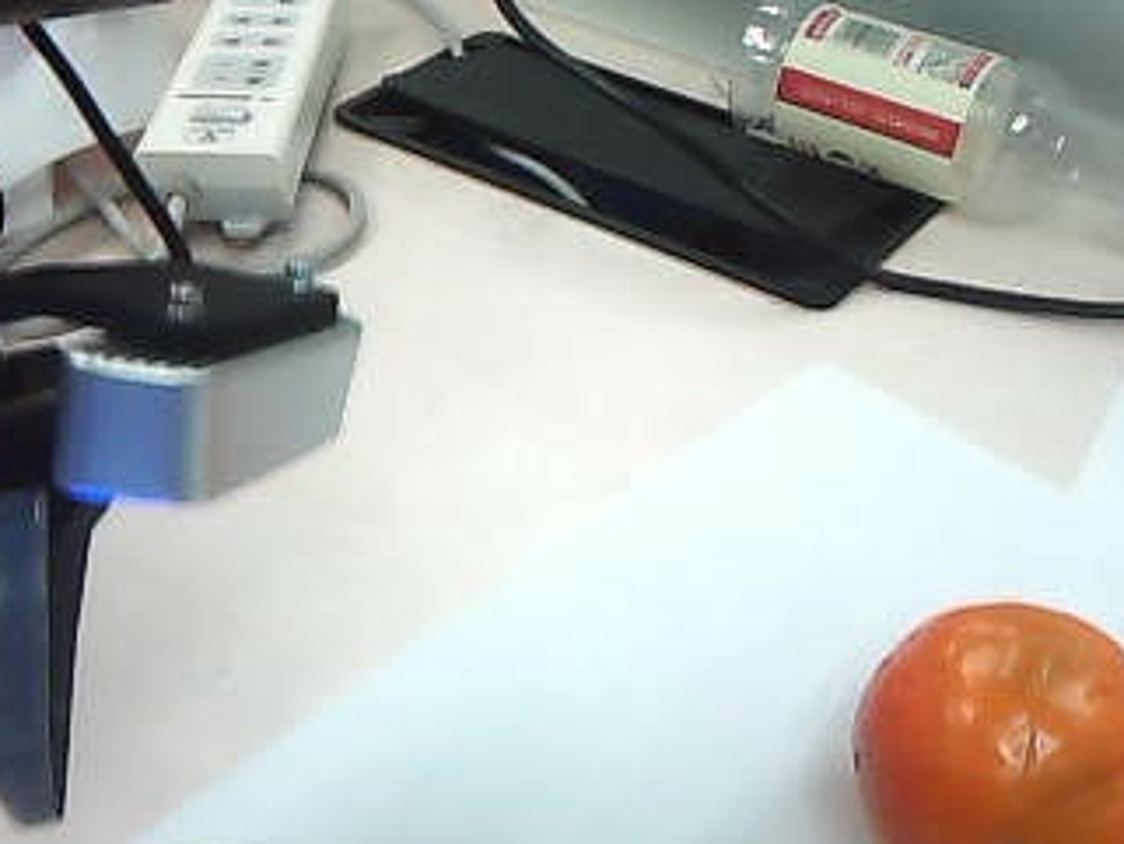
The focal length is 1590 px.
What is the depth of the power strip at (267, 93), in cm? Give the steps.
Real size ~ 6.5 cm
Opposite edges: (176, 64), (326, 112)
Size in pixels = sqrt((326 - 176)**2 + (112 - 64)**2) = 157 px
Depth = focal length * real size / size in pixels = 1590 * 6.5 / 157 = 65.8 cm
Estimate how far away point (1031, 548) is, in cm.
51.3
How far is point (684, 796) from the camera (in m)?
0.433
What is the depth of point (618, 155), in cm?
68.0
